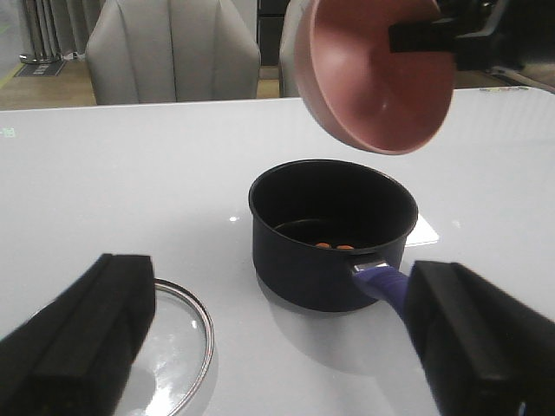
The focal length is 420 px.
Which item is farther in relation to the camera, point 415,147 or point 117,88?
point 117,88

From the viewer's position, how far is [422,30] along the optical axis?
1.010 ft

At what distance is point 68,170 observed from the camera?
24.76 inches

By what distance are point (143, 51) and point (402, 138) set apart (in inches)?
42.86

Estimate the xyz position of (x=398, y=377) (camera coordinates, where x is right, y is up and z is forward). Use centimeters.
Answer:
(10.1, -15.8, 35.9)

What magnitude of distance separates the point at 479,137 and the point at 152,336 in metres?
0.67

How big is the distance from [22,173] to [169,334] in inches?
15.18

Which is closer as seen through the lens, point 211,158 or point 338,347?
point 338,347

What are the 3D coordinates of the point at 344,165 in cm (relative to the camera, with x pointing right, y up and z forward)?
(7.5, 2.7, 48.2)

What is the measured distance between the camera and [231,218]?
540 millimetres

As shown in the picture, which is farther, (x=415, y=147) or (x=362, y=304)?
(x=362, y=304)

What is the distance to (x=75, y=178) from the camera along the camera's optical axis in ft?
2.00

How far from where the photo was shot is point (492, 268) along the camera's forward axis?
47.7cm

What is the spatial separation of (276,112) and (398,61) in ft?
1.76

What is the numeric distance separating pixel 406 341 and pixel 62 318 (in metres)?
0.37

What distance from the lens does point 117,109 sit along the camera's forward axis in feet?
2.74

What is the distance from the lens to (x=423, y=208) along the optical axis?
22.71 inches

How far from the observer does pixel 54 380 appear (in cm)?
6.4

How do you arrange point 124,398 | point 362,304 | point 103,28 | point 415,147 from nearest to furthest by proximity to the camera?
1. point 415,147
2. point 124,398
3. point 362,304
4. point 103,28

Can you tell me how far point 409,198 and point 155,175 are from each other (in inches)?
14.63

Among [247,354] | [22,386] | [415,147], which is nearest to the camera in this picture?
[22,386]

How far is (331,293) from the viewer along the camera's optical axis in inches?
15.45

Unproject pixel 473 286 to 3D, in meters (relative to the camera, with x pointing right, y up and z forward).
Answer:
(0.041, -0.021, 0.090)
